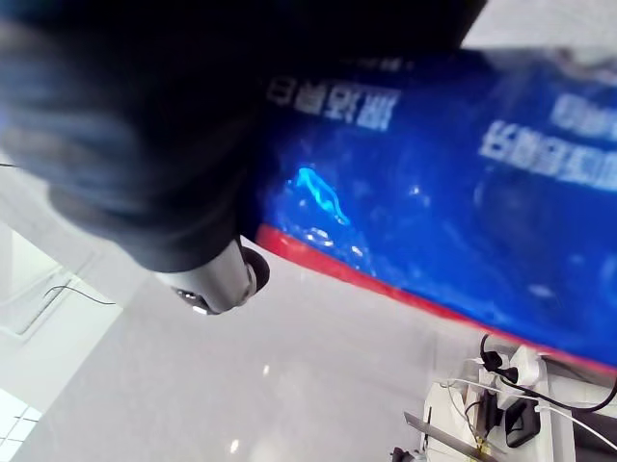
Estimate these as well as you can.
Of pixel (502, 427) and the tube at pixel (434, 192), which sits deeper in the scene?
Pixel (502, 427)
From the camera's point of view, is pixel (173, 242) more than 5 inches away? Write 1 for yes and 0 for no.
0
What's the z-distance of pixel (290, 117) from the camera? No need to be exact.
Approx. 3 inches
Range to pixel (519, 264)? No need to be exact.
Approx. 2 inches
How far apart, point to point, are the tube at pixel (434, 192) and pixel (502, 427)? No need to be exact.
Approx. 39 inches
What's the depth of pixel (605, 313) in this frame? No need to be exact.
Approx. 2 inches
